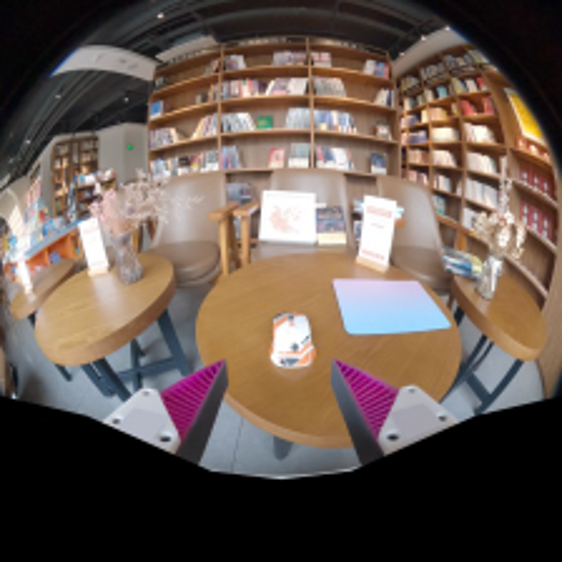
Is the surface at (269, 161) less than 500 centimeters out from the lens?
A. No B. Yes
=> B
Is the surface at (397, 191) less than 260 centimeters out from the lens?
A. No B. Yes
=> B
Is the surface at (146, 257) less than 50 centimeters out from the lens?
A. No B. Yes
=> A
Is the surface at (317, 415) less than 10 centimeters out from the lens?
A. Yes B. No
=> B
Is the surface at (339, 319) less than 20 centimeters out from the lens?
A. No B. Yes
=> A
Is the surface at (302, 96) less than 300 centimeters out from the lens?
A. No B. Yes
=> B
